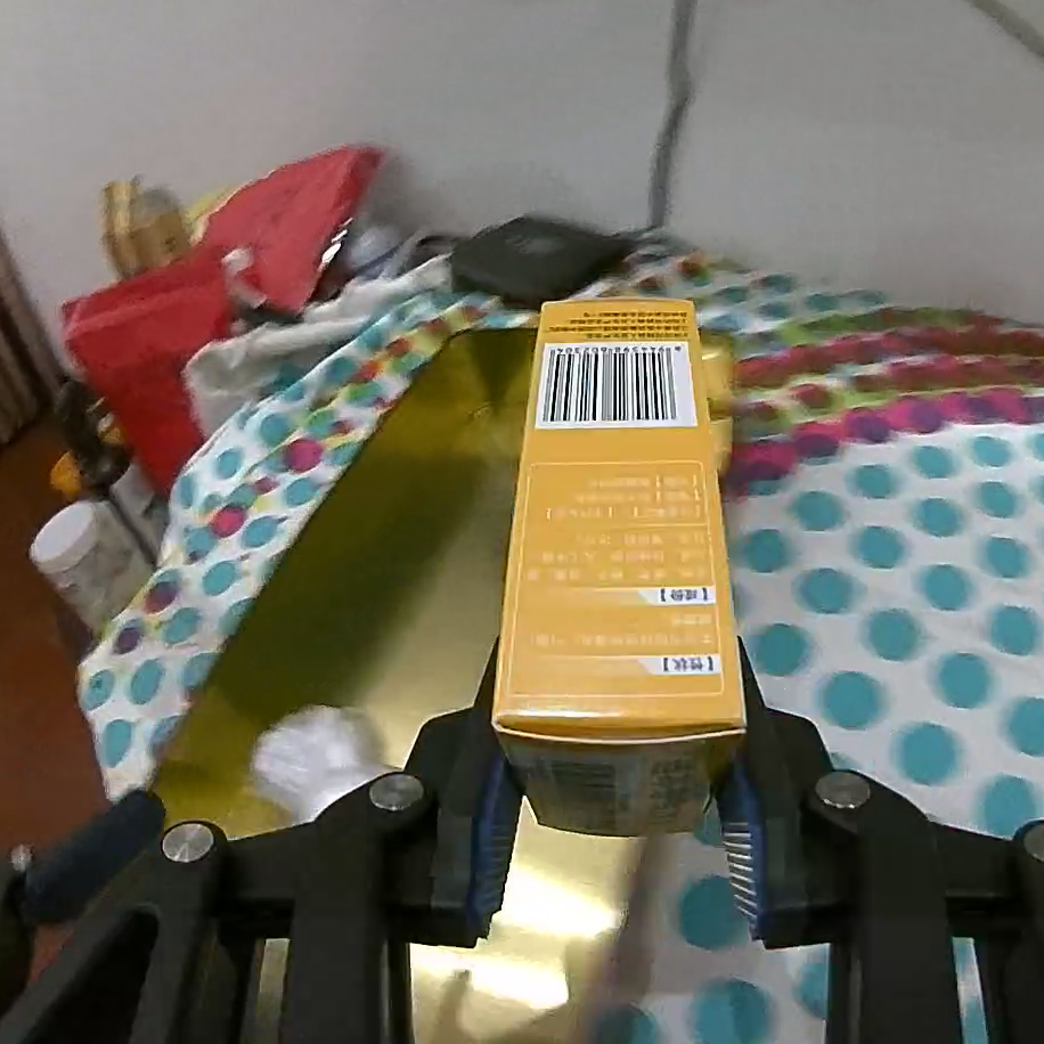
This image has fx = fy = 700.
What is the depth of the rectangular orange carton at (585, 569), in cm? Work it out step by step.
Physical size ~ 3.1 cm
Opposite edges: (503, 575), (727, 561)
Apparent size = sqrt((727 - 503)**2 + (575 - 561)**2) = 224 px
Distance = focal length * physical size / apparent size = 700 * 3.1 / 224 = 9.7 cm
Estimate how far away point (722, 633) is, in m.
0.088
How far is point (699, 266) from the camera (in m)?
0.489
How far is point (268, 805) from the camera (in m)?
0.215
